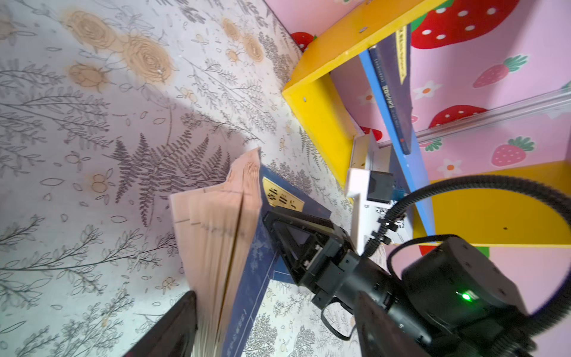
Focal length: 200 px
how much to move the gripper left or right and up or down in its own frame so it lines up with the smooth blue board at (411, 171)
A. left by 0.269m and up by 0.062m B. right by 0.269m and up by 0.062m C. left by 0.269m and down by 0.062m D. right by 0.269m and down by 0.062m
D. right by 0.269m and down by 0.062m
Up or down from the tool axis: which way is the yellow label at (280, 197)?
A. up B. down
B. down
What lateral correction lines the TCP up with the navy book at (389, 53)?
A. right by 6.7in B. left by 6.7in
A. right by 6.7in
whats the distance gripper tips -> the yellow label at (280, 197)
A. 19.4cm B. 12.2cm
A. 19.4cm
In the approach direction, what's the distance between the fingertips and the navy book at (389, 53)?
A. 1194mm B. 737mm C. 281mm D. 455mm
C. 281mm
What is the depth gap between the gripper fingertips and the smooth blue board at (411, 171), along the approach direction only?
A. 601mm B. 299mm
B. 299mm
